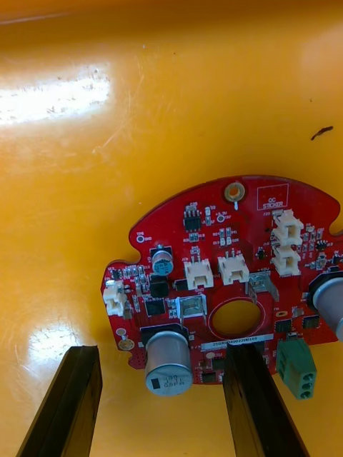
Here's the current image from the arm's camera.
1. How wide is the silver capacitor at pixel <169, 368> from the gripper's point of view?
roughly 1.5 cm
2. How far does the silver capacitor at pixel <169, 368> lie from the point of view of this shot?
Around 9.0 cm.
